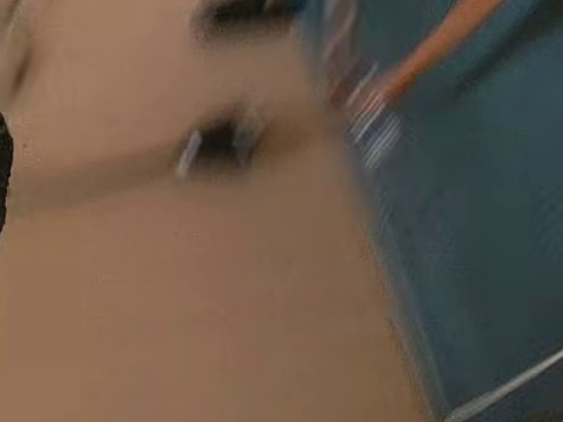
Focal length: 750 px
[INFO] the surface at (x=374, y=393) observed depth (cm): 37
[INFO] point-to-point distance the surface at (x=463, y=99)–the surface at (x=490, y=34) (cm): 3
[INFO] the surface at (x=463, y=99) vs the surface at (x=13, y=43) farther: surface at (x=13, y=43)
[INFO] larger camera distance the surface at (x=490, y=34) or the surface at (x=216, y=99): surface at (x=216, y=99)
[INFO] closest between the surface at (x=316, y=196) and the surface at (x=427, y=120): surface at (x=427, y=120)
